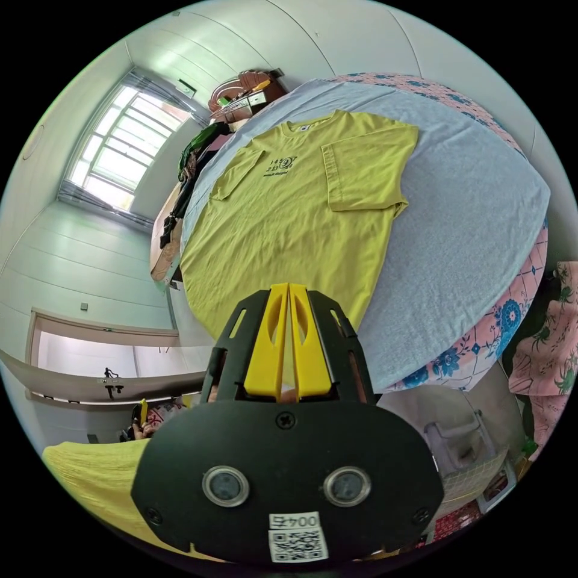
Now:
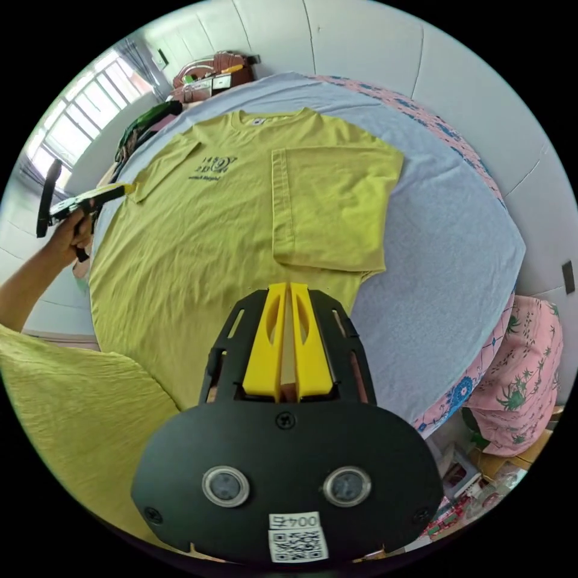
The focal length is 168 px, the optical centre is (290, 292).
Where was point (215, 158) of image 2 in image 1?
[280, 160]
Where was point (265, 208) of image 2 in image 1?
[323, 183]
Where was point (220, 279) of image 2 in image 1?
[299, 229]
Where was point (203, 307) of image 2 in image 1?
[287, 250]
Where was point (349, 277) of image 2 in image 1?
[385, 212]
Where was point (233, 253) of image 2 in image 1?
[307, 213]
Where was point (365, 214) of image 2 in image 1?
[391, 174]
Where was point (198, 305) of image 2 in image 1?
[283, 249]
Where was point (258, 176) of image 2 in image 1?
[315, 165]
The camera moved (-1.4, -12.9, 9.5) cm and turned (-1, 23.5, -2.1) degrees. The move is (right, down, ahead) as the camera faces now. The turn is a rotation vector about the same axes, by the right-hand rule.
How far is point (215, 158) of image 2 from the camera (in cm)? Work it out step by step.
In image 1: (280, 160)
Lens distortion: too large to triangulate
Estimated depth: about 30.8 cm
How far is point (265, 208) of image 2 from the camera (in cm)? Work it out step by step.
In image 1: (323, 183)
Lens distortion: too large to triangulate
Estimated depth: about 25.8 cm
